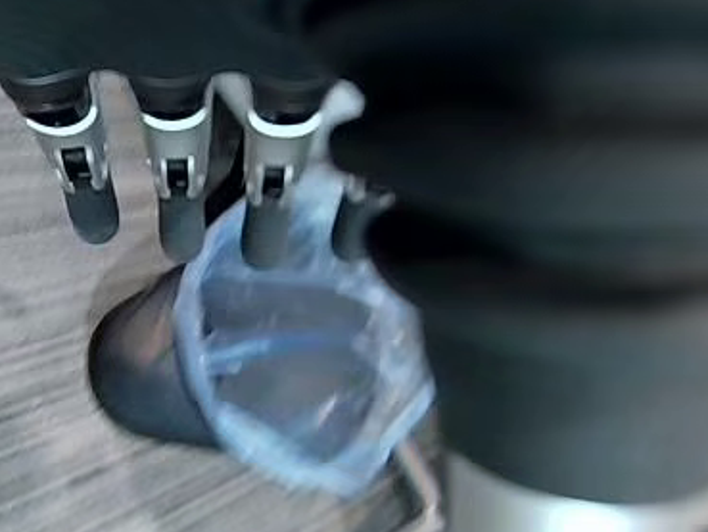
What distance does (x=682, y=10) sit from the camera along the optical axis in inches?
1.83

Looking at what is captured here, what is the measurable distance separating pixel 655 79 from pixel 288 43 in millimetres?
44

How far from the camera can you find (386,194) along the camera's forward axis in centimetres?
7.0

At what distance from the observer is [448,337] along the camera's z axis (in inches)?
2.50

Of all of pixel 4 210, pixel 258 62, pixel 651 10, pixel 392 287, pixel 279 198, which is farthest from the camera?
pixel 4 210

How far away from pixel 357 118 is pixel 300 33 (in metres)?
0.011

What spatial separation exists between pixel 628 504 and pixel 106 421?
1.917 feet

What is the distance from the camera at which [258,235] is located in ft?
0.592

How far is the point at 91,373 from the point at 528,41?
590mm

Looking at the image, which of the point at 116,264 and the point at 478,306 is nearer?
the point at 478,306

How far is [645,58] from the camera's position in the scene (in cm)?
4.8

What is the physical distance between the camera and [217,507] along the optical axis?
62.7 cm

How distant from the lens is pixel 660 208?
0.169 feet

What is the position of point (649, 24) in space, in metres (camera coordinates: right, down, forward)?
(0.020, -0.016, 0.047)

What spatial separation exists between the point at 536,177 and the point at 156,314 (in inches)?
20.50

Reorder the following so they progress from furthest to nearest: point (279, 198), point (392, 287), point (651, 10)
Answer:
point (279, 198), point (392, 287), point (651, 10)

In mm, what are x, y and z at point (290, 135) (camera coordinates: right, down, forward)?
(-15, -29, 139)

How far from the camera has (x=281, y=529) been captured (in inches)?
26.67

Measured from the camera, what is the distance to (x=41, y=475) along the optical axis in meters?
0.509

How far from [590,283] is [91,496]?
1.958 ft

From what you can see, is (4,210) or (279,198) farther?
(4,210)

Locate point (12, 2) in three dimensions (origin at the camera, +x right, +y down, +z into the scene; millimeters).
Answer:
(-46, -35, 80)

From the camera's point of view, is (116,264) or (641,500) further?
(116,264)
